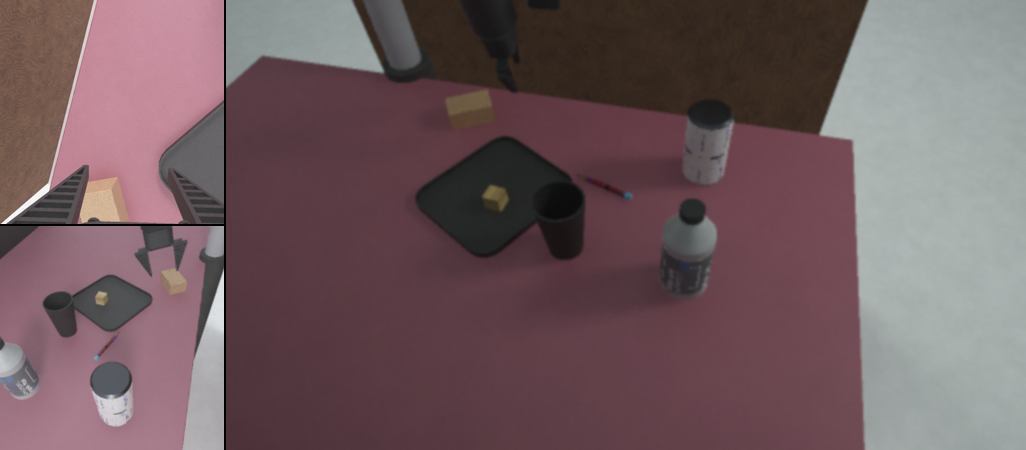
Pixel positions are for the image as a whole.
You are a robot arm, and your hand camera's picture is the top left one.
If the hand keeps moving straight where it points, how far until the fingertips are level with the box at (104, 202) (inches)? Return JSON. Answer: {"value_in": 3.2}
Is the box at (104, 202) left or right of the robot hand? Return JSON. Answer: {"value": "left"}
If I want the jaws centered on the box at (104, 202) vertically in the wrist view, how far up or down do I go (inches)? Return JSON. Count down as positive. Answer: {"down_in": 3.2}
